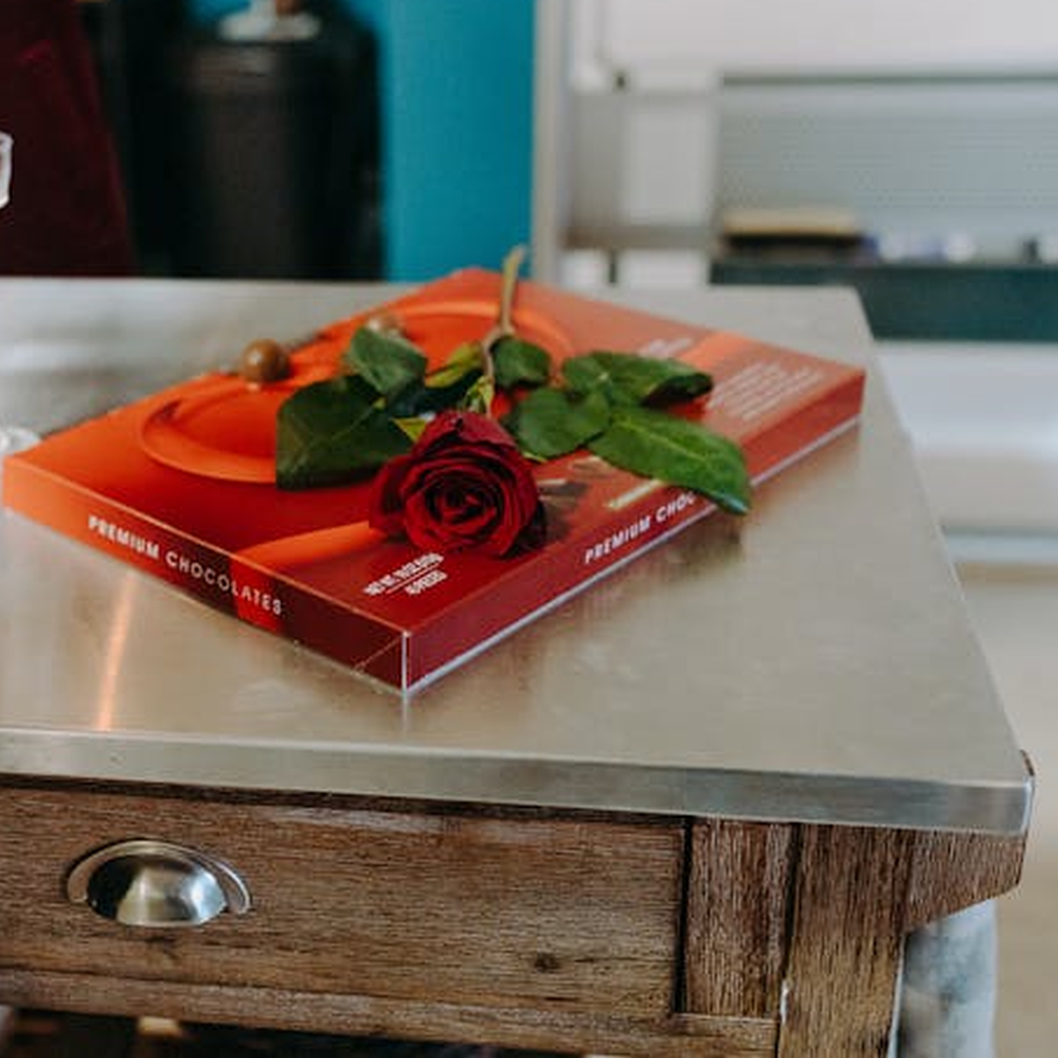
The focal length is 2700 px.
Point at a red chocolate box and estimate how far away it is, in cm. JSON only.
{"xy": [325, 543], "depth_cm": 121.2}
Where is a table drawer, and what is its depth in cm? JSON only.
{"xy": [283, 860], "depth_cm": 117.8}
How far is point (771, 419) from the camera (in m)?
1.32
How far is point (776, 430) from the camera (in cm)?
131.7
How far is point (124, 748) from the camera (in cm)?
114.0
